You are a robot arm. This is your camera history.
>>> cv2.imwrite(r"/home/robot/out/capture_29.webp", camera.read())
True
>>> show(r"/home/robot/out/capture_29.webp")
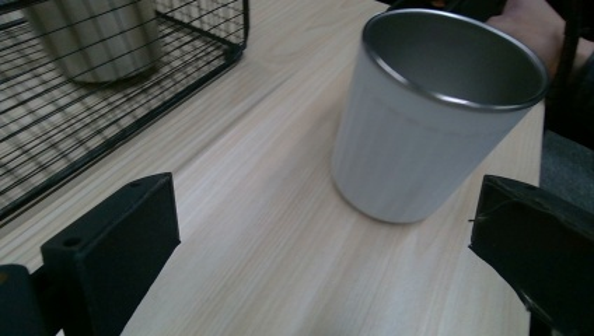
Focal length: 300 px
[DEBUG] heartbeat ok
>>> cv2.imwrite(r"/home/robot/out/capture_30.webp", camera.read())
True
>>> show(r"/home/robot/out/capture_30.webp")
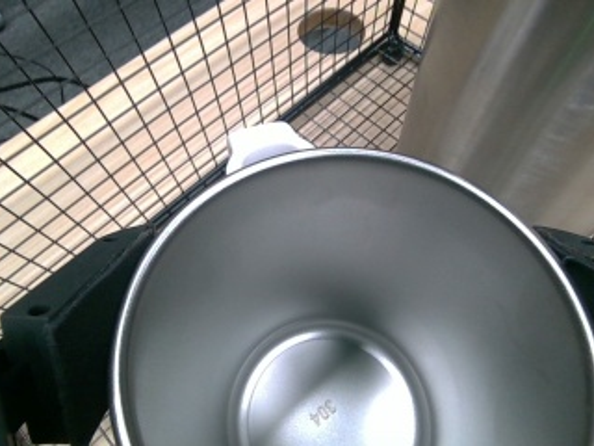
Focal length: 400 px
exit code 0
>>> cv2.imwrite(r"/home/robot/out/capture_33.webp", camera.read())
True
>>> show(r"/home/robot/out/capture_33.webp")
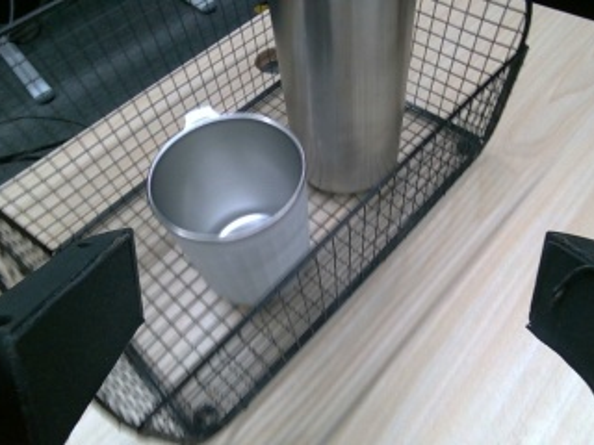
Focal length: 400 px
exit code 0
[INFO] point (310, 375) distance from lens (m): 0.261
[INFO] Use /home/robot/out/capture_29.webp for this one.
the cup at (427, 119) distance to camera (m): 0.131
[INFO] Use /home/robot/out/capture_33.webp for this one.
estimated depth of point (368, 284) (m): 0.290
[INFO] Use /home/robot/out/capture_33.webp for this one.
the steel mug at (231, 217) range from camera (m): 0.310
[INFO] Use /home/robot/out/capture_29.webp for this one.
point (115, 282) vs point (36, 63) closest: point (115, 282)
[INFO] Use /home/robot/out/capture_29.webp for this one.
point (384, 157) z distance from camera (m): 0.158
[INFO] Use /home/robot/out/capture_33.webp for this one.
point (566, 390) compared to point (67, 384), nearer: point (67, 384)
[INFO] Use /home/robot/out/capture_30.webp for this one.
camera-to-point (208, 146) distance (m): 0.231
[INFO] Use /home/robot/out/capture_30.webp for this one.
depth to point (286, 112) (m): 0.255
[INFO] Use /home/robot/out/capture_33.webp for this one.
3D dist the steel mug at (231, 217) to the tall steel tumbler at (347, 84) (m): 0.134
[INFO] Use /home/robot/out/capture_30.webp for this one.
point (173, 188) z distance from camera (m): 0.236
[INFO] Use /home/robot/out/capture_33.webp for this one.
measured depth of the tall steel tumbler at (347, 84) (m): 0.237
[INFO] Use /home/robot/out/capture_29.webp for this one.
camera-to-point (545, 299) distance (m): 0.066
